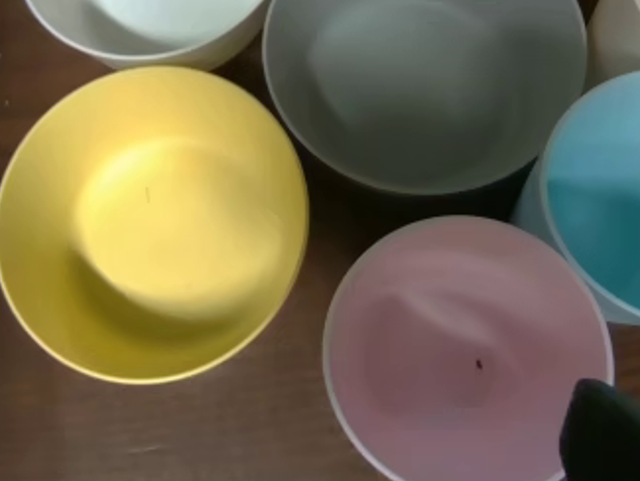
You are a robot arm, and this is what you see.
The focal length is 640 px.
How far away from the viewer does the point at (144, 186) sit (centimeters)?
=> 27.5 cm.
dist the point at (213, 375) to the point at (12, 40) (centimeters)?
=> 19.0 cm.
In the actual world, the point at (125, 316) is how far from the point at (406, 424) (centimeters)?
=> 12.0 cm.
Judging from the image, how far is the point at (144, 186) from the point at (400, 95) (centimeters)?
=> 12.0 cm.
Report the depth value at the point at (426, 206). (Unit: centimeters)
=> 27.3 cm.
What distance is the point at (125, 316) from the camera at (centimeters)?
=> 26.3 cm.
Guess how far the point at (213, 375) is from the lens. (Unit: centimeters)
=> 26.1 cm.
